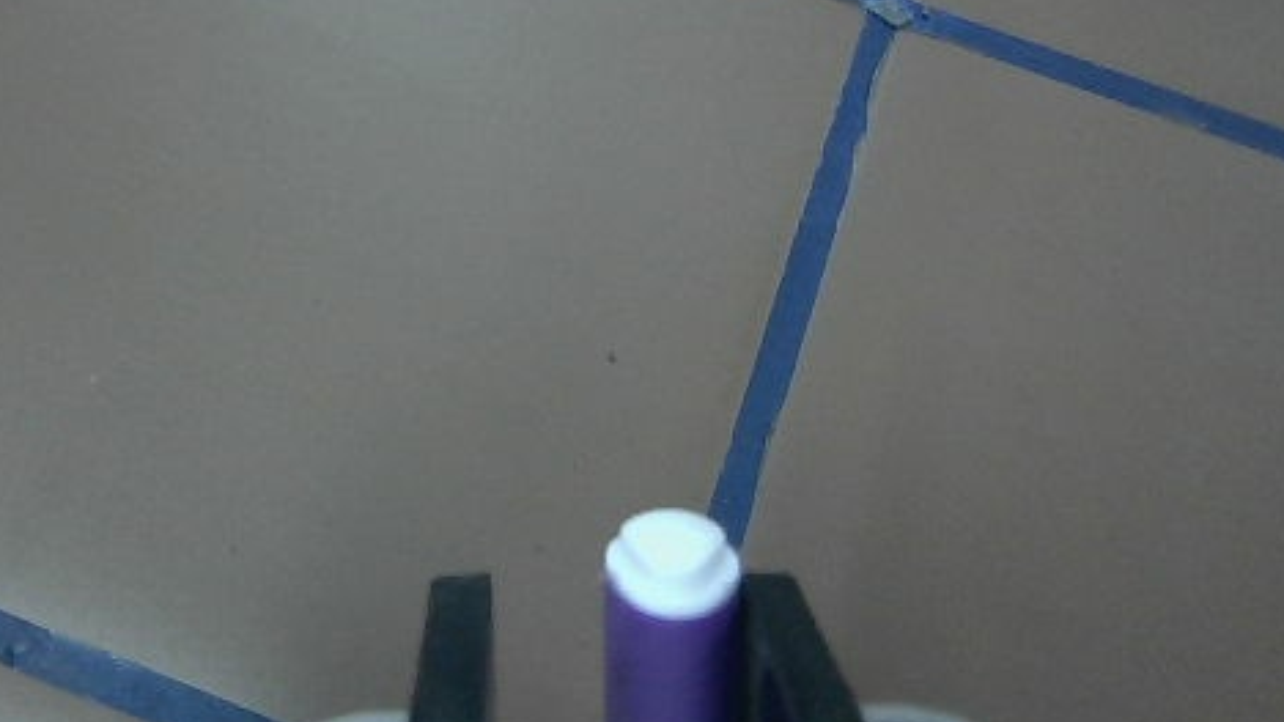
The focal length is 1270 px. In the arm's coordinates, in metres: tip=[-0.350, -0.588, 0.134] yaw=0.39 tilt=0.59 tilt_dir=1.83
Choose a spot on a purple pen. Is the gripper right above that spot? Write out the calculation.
Purple pen: at (670, 701)
Going straight down, the gripper lands at: (613, 650)
Offset right in the picture: about 0.005 m
Offset up in the picture: about -0.008 m
Picture right, in the arm's axes = (cos(yaw), sin(yaw)) = (cos(0.39), sin(0.39)) = (0.925, 0.380)
Picture up, in the arm's axes = (-sin(yaw), cos(yaw)) = (-0.380, 0.925)
Move = offset right * picture right + offset up * picture up = 0.005 * (0.925, 0.380) + (-0.008) * (-0.380, 0.925) = (0.008, -0.006) m
Goal = tip + move = (-0.350, -0.588) + (0.008, -0.006) = (-0.342, -0.594) m
Length of the move = sqrt(0.008^2 + (-0.006)^2) = 0.010 m
Lined up (within 0.02 m)? 0.010 < 0.02, so yes
